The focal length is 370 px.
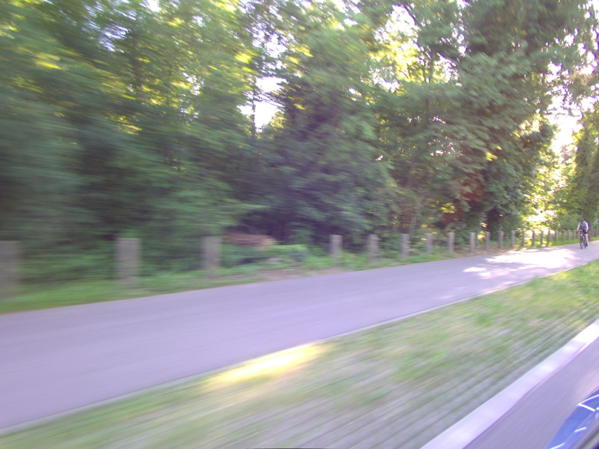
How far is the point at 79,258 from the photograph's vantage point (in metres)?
7.55

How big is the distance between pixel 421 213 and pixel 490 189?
11.7 feet

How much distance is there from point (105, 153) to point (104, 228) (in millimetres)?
1783

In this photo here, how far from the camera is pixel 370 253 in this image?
36.3 feet

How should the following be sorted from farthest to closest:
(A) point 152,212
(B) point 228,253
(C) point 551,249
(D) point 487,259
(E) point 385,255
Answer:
1. (C) point 551,249
2. (D) point 487,259
3. (E) point 385,255
4. (A) point 152,212
5. (B) point 228,253

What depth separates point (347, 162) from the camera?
34.6 feet

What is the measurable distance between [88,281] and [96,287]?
756mm

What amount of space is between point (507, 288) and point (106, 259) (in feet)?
27.5

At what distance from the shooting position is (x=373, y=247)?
11.0 metres

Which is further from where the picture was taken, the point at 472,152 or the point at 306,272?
the point at 472,152

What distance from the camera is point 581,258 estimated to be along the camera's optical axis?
15.0 m

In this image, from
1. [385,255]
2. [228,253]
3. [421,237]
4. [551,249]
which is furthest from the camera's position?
[551,249]

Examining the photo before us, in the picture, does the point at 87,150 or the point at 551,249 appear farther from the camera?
the point at 551,249

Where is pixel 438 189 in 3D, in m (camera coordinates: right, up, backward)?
(5.50, 1.33, -14.88)

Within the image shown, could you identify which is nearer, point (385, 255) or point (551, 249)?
point (385, 255)

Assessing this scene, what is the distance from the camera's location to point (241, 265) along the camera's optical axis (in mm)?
8897

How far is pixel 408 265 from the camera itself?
1100 cm

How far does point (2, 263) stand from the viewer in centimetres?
637

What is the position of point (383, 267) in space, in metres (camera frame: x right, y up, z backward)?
(2.30, -1.14, -10.26)

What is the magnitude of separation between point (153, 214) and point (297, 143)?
18.0 feet

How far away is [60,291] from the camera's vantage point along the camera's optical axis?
19.4 feet

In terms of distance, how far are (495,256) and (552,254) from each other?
4.00 m

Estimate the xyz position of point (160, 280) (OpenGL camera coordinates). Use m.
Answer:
(-2.56, -0.98, -6.78)
